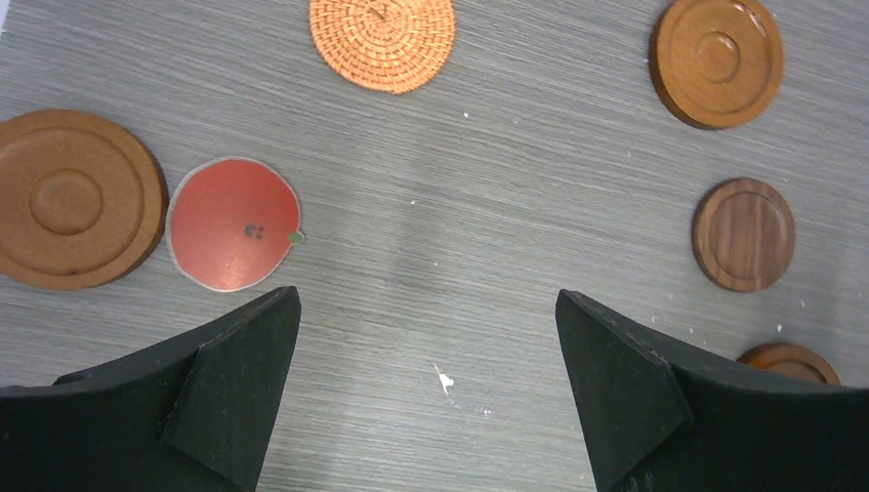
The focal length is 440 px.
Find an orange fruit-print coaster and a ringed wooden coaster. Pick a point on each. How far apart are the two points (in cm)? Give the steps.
Orange fruit-print coaster: pixel (234, 233), depth ≈ 28.8 cm
Ringed wooden coaster: pixel (82, 183), depth ≈ 26.9 cm
Difference across the image ≈ 9.0 cm
Depth difference = 28.8 − 26.9 = 1.9 cm
Distance = √(difference across the image² + depth difference²) = √(9.0² + 1.9²) = 9.2 cm
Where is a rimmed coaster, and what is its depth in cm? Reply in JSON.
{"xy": [716, 60], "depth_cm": 34.0}
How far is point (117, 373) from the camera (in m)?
0.079
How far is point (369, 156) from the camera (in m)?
0.304
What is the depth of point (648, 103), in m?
0.337
